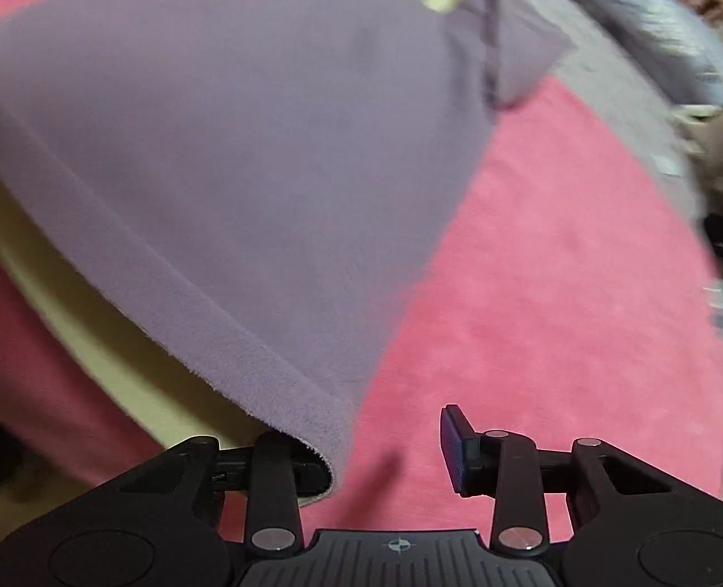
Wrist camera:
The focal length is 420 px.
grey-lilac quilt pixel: (642, 25)
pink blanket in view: Yep.
